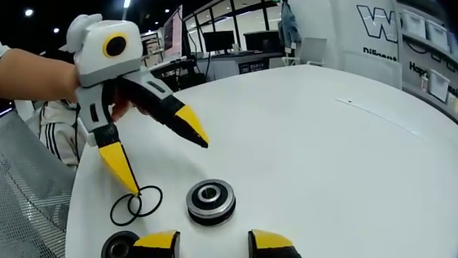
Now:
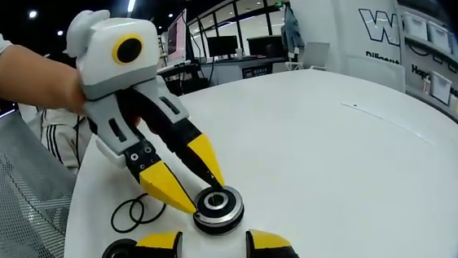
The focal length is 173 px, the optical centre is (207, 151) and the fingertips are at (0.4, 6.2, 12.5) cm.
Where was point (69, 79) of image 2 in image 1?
[67, 73]
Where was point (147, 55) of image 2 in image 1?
[132, 50]
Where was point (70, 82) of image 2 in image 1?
[68, 74]
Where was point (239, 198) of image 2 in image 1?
[230, 191]
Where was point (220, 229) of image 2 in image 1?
[213, 220]
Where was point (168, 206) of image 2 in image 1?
[164, 199]
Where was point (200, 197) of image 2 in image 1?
[193, 190]
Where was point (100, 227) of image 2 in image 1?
[99, 221]
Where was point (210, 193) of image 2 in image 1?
[203, 187]
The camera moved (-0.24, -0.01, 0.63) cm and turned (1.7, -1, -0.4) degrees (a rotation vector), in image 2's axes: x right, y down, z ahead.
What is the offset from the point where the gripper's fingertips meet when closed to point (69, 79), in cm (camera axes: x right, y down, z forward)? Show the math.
Match in image 1: (67, 73)
Lens distortion: too large to triangulate
Depth by eye ≈ 13.1 cm
Right of the camera ≈ -14.9 cm
Down from the camera ≈ -7.7 cm
Offset = (right, down, depth) − fingertips = (-14.9, -7.7, 13.1) − (0.4, 6.2, 12.5) = (-15.3, -13.9, 0.6) cm
Is that point where the fingertips would close? no
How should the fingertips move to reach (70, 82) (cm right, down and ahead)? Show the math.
Match in image 1: (68, 74)
Lens distortion: too large to triangulate
Depth by eye ≈ 13.1 cm
Right of the camera ≈ -14.7 cm
Down from the camera ≈ -7.4 cm
Offset = (right, down, depth) − fingertips = (-14.7, -7.4, 13.1) − (0.4, 6.2, 12.5) = (-15.1, -13.6, 0.6) cm
Is that point where the fingertips would close? no
